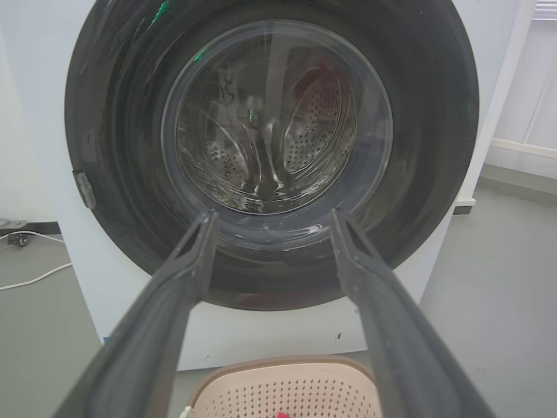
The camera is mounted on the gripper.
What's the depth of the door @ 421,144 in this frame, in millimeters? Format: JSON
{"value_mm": 365}
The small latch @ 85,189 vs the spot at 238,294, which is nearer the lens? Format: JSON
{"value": "small latch @ 85,189"}
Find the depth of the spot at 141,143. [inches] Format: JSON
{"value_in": 13.7}
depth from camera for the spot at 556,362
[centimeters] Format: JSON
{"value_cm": 64.6}
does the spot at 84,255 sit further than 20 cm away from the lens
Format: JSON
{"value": true}
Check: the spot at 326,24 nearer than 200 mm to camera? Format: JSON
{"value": false}
